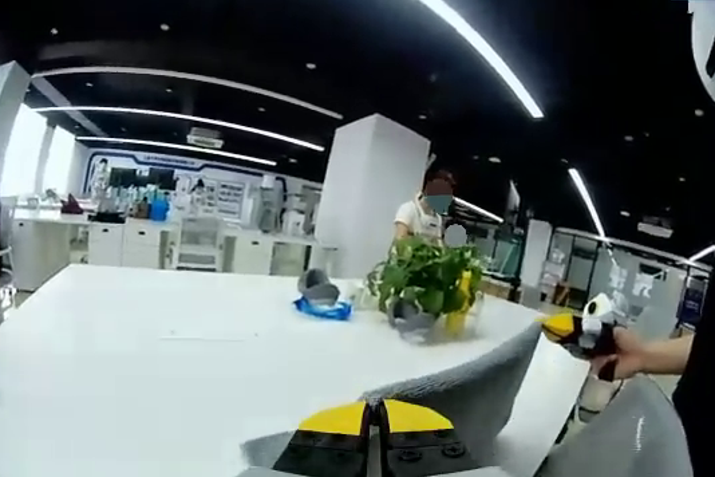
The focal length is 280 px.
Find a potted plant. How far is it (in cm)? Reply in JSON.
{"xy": [426, 280], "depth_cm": 85.5}
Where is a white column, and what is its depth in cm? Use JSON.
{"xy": [378, 157], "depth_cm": 350.7}
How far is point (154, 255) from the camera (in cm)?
196.2
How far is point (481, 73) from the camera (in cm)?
219.1
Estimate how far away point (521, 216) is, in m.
2.081
